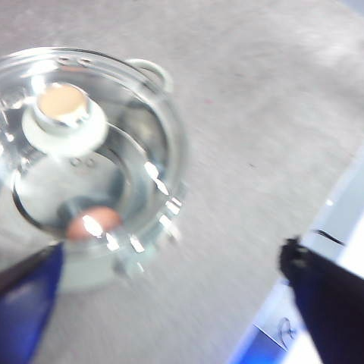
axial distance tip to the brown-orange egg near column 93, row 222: 21 centimetres
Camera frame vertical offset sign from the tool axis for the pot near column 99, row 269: Down
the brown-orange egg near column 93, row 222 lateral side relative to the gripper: Left
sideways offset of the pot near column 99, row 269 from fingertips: Left by 7 centimetres
